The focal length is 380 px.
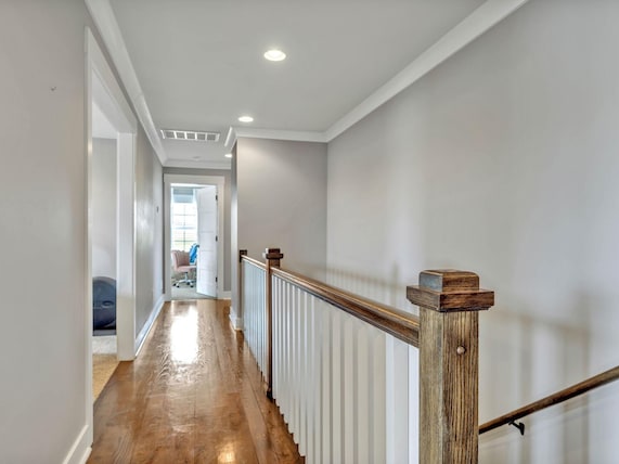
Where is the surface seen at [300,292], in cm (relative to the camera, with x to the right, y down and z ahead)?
(-4, 29, 184)

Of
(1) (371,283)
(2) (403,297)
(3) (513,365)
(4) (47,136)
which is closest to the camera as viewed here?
(4) (47,136)

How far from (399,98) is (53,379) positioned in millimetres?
2912

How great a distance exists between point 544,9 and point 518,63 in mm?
244

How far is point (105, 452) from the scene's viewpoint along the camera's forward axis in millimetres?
1971

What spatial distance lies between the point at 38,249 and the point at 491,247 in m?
2.13

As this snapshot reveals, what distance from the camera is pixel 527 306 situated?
1.87m

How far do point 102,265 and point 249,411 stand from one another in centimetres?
319

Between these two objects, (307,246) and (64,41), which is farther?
(307,246)

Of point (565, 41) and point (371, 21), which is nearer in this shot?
point (565, 41)

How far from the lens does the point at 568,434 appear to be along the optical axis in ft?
5.34

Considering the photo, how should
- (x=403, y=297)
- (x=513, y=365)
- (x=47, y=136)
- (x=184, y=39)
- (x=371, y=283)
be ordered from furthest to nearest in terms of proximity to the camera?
(x=371, y=283) → (x=403, y=297) → (x=184, y=39) → (x=513, y=365) → (x=47, y=136)

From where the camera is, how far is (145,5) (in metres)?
2.06

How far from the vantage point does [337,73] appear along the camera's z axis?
2.94 meters

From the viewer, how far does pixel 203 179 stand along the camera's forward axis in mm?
6595

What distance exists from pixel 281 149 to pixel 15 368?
3.74m

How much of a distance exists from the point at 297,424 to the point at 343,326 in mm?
893

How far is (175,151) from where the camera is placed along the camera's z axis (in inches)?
226

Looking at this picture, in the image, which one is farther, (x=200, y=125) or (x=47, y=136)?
(x=200, y=125)

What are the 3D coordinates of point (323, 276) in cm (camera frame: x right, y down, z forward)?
(18, 56, 470)

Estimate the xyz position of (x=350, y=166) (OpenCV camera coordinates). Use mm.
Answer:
(448, -714, 4098)

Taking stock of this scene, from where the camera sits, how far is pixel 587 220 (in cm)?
159

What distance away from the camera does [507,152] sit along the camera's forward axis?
79.0 inches
